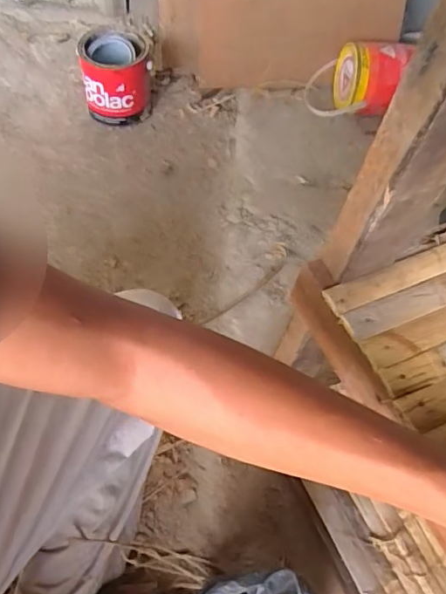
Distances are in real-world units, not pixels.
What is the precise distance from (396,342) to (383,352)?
16 millimetres

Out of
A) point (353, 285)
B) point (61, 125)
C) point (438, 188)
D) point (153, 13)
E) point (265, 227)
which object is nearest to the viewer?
point (438, 188)

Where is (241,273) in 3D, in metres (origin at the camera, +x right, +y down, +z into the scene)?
(0.031, -0.047, 0.974)

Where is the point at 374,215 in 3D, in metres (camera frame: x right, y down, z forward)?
(0.111, -0.061, 0.386)

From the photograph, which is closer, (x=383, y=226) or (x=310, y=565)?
(x=383, y=226)

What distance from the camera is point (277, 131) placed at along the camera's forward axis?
3.977 feet

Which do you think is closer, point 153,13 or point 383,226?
point 383,226

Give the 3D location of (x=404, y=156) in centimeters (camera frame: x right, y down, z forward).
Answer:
(11.8, -9.4, 34.4)

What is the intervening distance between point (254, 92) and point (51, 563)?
41.10 inches

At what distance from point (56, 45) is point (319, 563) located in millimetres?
1307

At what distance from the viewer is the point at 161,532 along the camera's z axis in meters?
0.739

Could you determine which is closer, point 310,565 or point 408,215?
point 408,215

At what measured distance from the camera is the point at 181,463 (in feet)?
2.584

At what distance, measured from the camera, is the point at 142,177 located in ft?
3.530

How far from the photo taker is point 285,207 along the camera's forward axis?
1.054m

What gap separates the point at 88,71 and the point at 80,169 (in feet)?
0.681

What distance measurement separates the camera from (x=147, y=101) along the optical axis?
1.183 meters

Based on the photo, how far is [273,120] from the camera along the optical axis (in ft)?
3.976

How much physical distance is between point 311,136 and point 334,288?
825 millimetres

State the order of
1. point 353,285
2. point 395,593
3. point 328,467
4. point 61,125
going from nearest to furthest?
point 328,467
point 353,285
point 395,593
point 61,125

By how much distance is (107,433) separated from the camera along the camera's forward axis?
56.2 centimetres

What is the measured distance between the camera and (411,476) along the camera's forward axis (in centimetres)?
32.1

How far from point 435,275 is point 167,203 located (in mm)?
683
